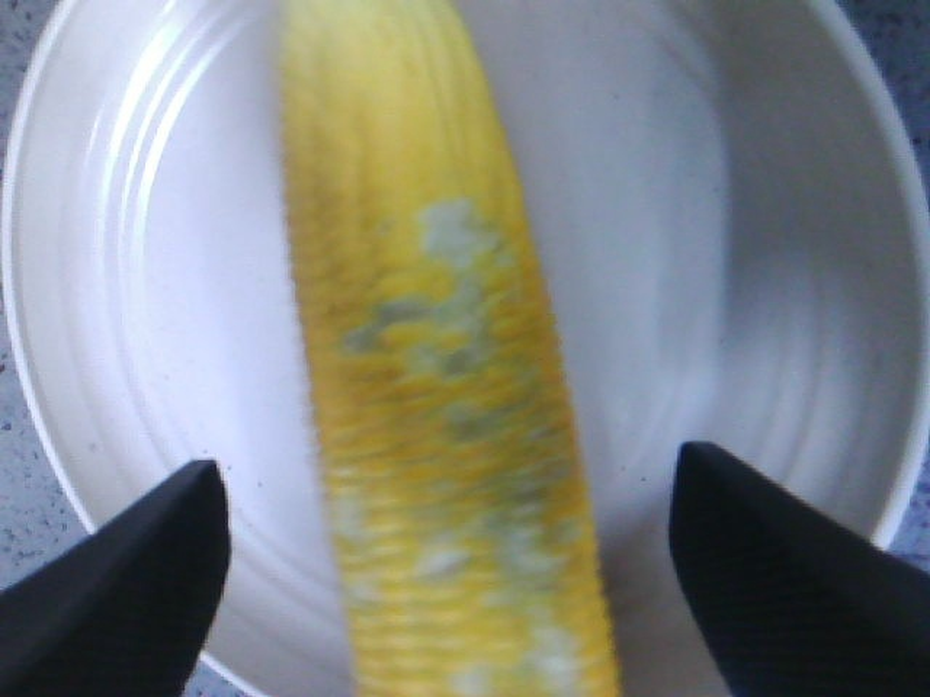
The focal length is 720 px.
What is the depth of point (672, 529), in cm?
12.8
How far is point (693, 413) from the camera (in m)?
0.146
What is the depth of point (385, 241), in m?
0.108
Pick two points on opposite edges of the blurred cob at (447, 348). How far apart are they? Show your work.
Actual span ≈ 4.1 cm
Opposite edges: (310, 372), (555, 331)
Apparent span = sqrt((555 - 310)^2 + (372 - 331)^2) = 248 px
